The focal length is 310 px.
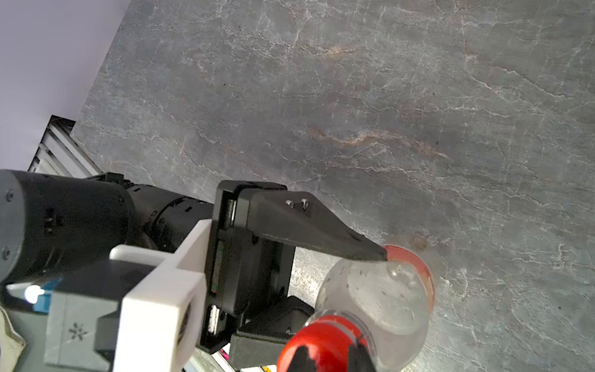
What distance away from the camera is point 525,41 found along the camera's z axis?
0.291 m

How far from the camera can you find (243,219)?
0.570 ft

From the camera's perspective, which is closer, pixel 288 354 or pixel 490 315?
pixel 288 354

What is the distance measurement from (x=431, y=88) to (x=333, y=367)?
1.021 ft

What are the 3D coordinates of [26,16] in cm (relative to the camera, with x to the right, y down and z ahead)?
(-42.7, -25.1, 53.8)

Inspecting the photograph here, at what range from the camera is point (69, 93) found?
0.627m

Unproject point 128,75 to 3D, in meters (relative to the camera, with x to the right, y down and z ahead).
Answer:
(-0.281, -0.174, 0.553)

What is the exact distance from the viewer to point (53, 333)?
0.388ft

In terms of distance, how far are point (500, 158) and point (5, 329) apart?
85.6 cm

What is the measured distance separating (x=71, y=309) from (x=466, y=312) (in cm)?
31.3

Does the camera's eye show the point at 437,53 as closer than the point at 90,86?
Yes

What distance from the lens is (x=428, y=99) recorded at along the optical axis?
32.8 centimetres

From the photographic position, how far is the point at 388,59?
353 millimetres

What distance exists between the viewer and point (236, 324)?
194 millimetres

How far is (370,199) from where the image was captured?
1.133 ft

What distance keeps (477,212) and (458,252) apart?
0.138ft
